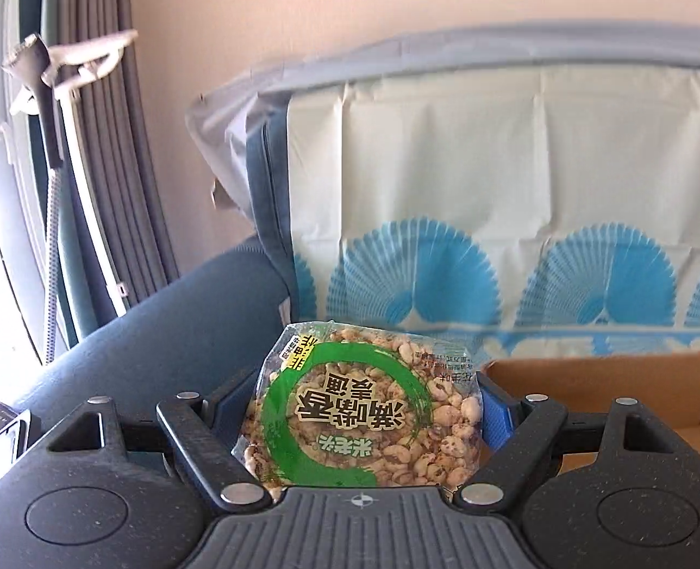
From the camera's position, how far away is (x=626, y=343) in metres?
0.504

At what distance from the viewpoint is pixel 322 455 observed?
106 millimetres

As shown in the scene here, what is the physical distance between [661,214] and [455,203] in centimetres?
32.9

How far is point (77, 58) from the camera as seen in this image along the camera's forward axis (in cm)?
51.2

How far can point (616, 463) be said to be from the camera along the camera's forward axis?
0.057 m

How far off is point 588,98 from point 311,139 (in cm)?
43.8

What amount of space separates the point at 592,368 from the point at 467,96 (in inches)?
16.44

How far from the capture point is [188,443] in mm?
74

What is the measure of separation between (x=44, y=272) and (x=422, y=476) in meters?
1.092

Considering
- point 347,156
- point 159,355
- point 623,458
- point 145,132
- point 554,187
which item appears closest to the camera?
point 623,458

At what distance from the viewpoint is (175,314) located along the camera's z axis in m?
0.475

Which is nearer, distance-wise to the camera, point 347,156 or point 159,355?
point 159,355

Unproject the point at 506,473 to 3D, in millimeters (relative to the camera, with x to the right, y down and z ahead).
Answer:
(27, 33, 62)

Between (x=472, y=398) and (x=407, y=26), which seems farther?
(x=407, y=26)

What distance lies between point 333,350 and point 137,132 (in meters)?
1.013

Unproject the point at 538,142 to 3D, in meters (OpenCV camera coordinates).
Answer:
(0.270, -0.204, 0.515)

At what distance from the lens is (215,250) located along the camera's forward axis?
0.972 metres

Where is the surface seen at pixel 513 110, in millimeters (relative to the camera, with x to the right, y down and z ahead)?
(237, -253, 517)

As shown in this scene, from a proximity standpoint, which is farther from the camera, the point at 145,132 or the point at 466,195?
the point at 145,132

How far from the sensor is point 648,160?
0.462 metres

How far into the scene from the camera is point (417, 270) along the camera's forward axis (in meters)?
0.591

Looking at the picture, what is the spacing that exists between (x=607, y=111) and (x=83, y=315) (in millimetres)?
1044

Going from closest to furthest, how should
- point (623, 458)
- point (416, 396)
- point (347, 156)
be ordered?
point (623, 458), point (416, 396), point (347, 156)
